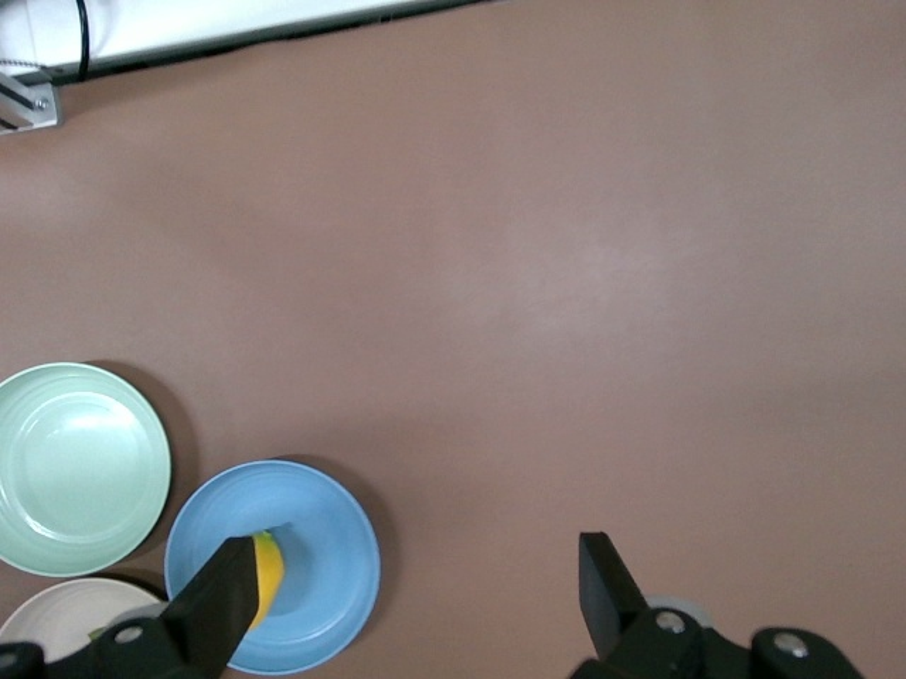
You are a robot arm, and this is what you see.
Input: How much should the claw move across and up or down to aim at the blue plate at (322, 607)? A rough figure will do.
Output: left by 114 millimetres, down by 233 millimetres
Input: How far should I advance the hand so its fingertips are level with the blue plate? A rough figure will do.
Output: 330 millimetres
